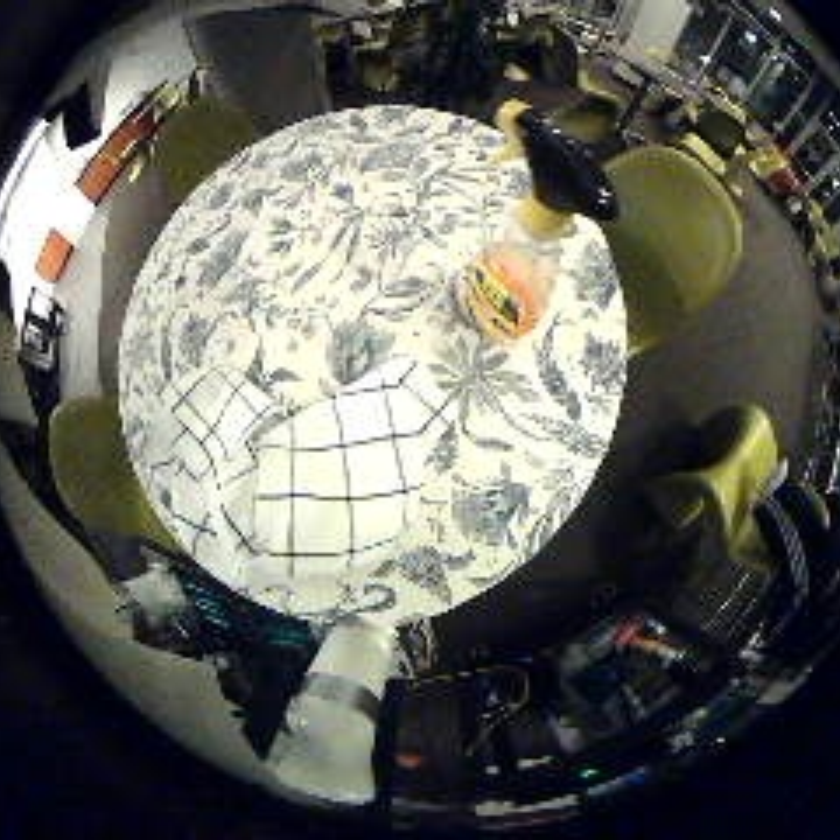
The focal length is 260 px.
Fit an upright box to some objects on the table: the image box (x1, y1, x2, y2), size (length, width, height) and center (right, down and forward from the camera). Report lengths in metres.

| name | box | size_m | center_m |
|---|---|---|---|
| spray bottle | [458, 98, 616, 343] | [0.090, 0.037, 0.234] | [0.068, -0.116, 0.180] |

